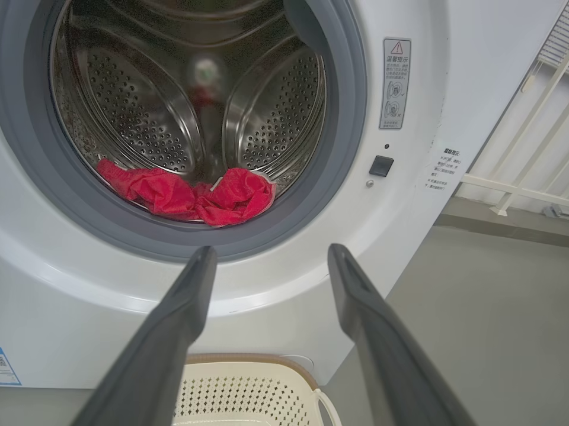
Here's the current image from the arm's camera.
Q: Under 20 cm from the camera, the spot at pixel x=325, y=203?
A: No.
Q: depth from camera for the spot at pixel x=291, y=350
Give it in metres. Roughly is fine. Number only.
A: 0.46
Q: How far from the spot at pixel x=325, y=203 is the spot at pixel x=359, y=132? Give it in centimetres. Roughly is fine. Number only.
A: 9
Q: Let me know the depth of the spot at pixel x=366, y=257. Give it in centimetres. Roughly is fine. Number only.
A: 38
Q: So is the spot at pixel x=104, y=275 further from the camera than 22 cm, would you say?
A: Yes.
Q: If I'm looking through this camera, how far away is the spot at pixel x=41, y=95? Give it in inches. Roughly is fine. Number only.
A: 10
